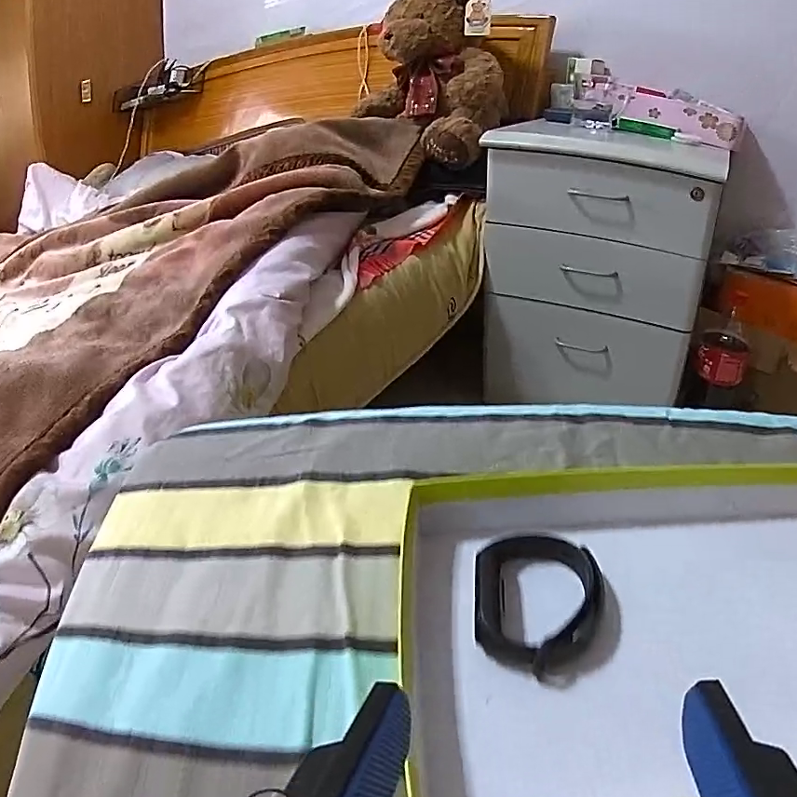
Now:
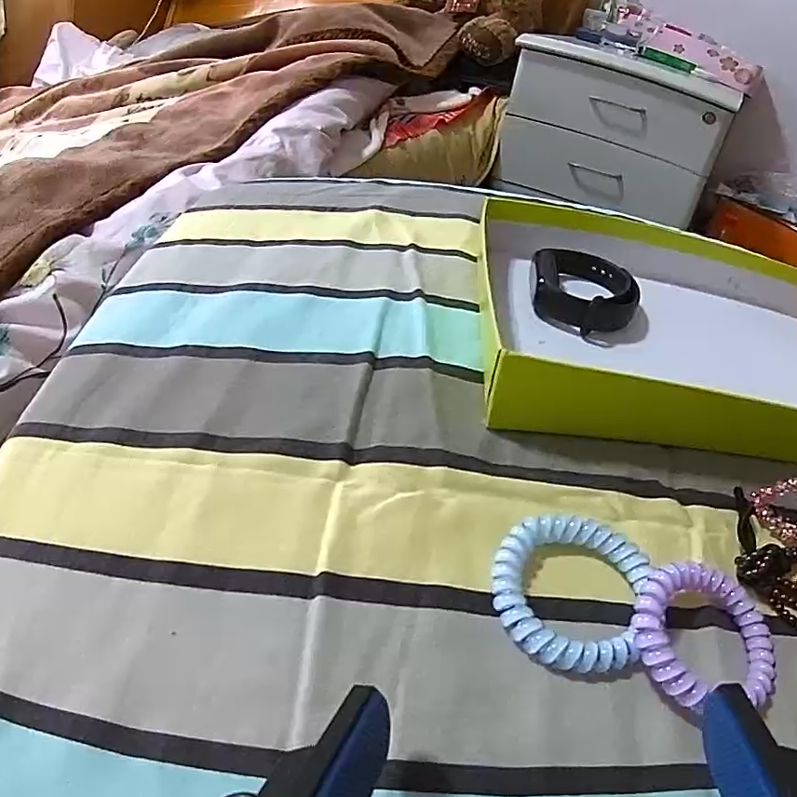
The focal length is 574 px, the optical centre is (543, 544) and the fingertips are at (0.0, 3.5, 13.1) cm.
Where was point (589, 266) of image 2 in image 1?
[546, 545]
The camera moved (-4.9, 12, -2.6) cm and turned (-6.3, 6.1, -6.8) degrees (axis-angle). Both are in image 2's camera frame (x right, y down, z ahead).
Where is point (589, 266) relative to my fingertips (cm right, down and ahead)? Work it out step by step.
Match in image 1: (546, 545)
Lens distortion: too large to triangulate
Depth by eye ≈ 28.0 cm
Right of the camera ≈ 2.5 cm
Down from the camera ≈ -14.8 cm
Offset = (right, down, depth) - fingertips = (2.5, -14.8, 28.0) - (0.0, 3.5, 13.1) = (2.5, -18.3, 14.9) cm
Is that point where the fingertips would close? no
